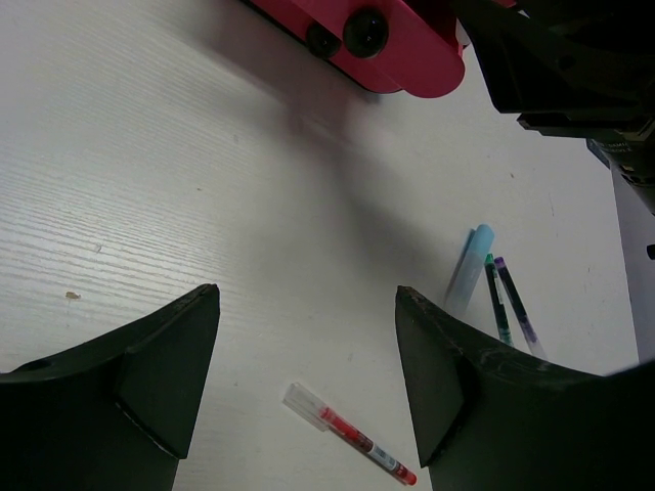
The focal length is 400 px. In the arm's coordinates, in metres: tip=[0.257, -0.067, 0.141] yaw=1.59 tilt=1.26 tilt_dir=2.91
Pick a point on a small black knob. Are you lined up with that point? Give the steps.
Small black knob: pixel (366, 28)
Spot straight below the gripper: (182, 324)
Offset right in the image ≈ 0.064 m
Offset up in the image ≈ 0.185 m
Image right, in the arm's axes = (cos(yaw), sin(yaw)) = (cos(1.59), sin(1.59)) = (-0.019, 1.000)
Image up, in the arm's axes = (-sin(yaw), cos(yaw)) = (-1.000, -0.019)
Move = offset right × image right + offset up × image up = 0.064 × (-0.019, 1.000) + 0.185 × (-1.000, -0.019) = (-0.186, 0.060) m
Goal = tip + move = (0.257, -0.067) + (-0.186, 0.060) = (0.071, -0.007) m
Distance to move = √((-0.186)² + 0.060²) = 0.195 m
Lined up (within 0.02 m)? 0.195 ≥ 0.02, so no
